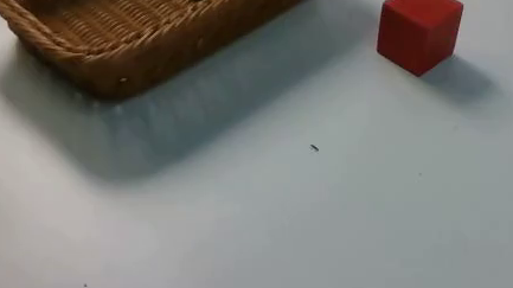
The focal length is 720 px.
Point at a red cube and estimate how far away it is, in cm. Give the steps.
Position in the image: (421, 18)
Endpoints: (383, 9), (454, 47)
Apparent size = sqrt((454 - 383)**2 + (47 - 9)**2) = 81 px
Actual size ~ 7.2 cm
Depth = focal length * actual size / apparent size = 720 * 7.2 / 81 = 64.0 cm
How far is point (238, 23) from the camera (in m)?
0.621
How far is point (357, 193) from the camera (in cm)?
52.0
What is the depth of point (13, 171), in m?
0.528
